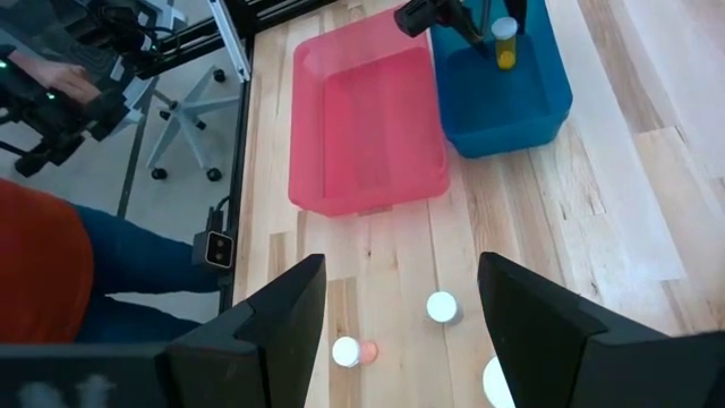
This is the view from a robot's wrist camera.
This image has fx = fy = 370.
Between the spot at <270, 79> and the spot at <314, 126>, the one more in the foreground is the spot at <314, 126>.
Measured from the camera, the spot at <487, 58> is 48.0 cm away.
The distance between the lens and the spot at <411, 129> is 48.4 cm.
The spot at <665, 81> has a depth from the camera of 38.7 cm.
